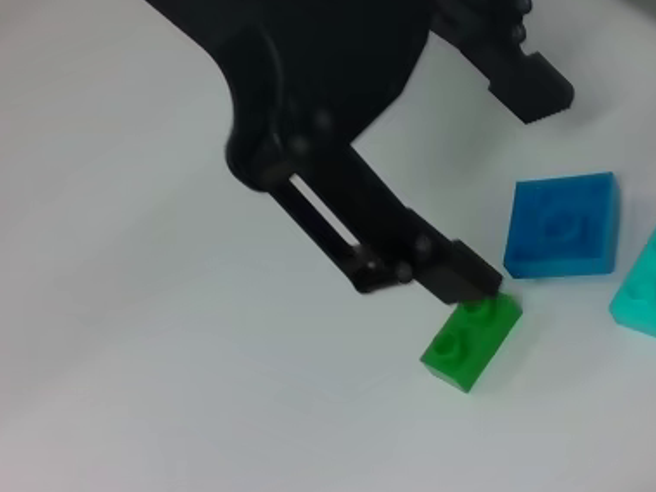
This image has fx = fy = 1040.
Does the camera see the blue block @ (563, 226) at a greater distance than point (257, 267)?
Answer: no
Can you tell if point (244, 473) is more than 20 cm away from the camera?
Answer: yes
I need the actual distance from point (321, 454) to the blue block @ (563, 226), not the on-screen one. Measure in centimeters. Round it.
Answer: ~10 cm
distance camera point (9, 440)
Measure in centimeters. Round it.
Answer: ~41 cm
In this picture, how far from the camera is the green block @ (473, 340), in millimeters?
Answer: ~316 mm
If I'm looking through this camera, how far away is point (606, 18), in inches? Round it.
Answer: ~15 in
